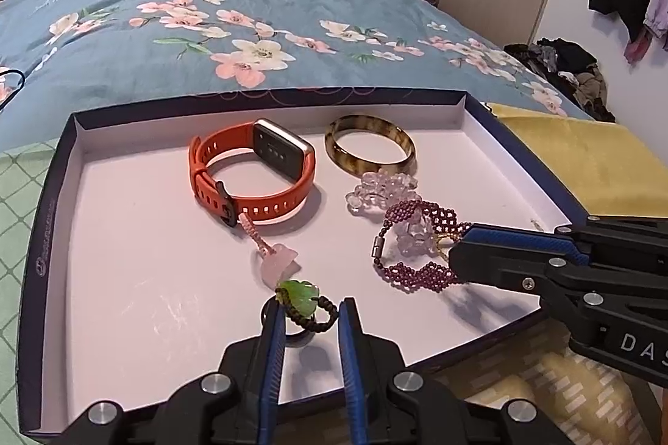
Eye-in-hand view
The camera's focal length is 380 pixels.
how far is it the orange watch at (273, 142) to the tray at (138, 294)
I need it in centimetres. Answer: Roughly 11.1 cm.
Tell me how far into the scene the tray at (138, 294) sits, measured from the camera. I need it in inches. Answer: Maybe 6.0 in.
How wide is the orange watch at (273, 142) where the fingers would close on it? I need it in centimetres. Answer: Just about 6.6 cm.
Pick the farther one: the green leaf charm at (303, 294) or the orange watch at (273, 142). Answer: The orange watch, it's more distant.
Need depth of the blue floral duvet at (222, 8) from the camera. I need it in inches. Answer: Its depth is about 26.9 in.
